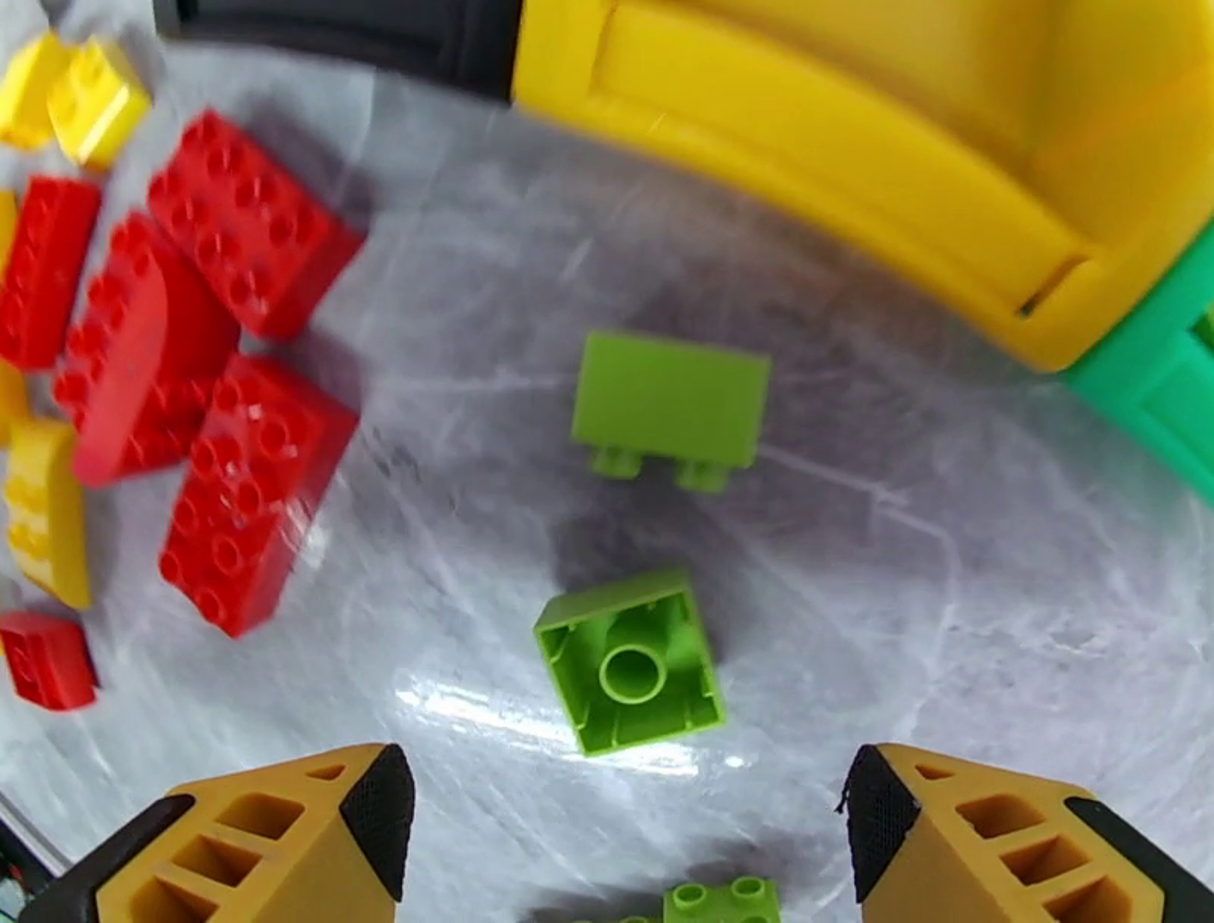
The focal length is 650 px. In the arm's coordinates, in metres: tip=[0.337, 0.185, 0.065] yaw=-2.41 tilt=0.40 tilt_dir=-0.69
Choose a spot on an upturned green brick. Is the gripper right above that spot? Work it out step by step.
Upturned green brick: pixel (630, 661)
Going straight down, the gripper lands at: (644, 693)
Offset right in the image ~ -0.003 m
Offset up in the image ~ 0.005 m
Image right, in the arm's axes = (cos(yaw), sin(yaw)) = (cos(-2.41), sin(-2.41)) = (-0.744, -0.668)
Image up, in the arm's axes = (-sin(yaw), cos(yaw)) = (0.668, -0.744)
Move = offset right * image right + offset up * image up = -0.003 * (-0.744, -0.668) + 0.005 * (0.668, -0.744) = (0.006, -0.002) m
Target = tip + move = (0.337, 0.185) + (0.006, -0.002) = (0.343, 0.183) m
Distance to move = sqrt(0.006**2 + (-0.002)**2) = 0.006 m
Lined up (within 0.02 m)? 0.006 < 0.02, so yes
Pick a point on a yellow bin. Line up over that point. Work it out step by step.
Yellow bin: pixel (789, 137)
Going straight down, the gripper lands at: (644, 693)
Offset right in the image ~ 0.026 m
Offset up in the image ~ 0.103 m
Image right, in the arm's axes = (cos(yaw), sin(yaw)) = (cos(-2.41), sin(-2.41)) = (-0.744, -0.668)
Image up, in the arm's axes = (-sin(yaw), cos(yaw)) = (0.668, -0.744)
Move = offset right * image right + offset up * image up = 0.026 * (-0.744, -0.668) + 0.103 * (0.668, -0.744) = (0.049, -0.094) m
Target = tip + move = (0.337, 0.185) + (0.049, -0.094) = (0.386, 0.091) m
Distance to move = sqrt(0.049**2 + (-0.094)**2) = 0.106 m
Lined up to begin with (within 0.02 m)? 0.106 >= 0.02, so no
